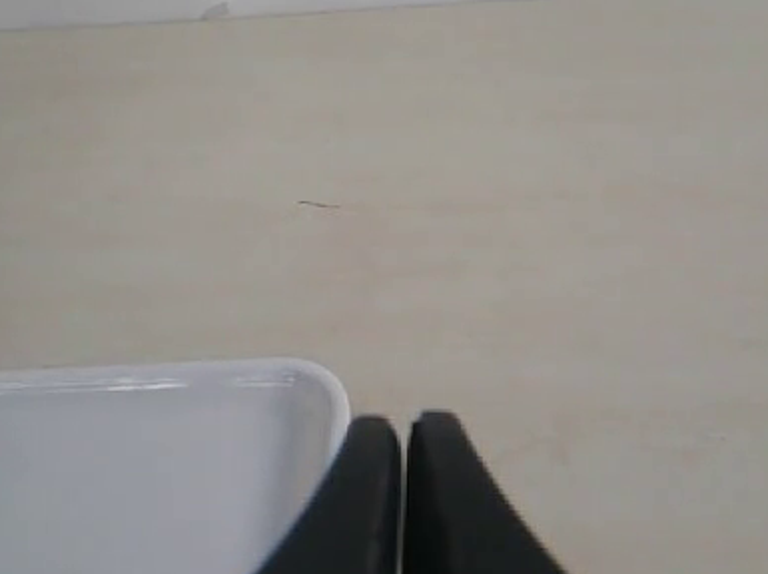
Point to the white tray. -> (36,545)
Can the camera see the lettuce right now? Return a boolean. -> False
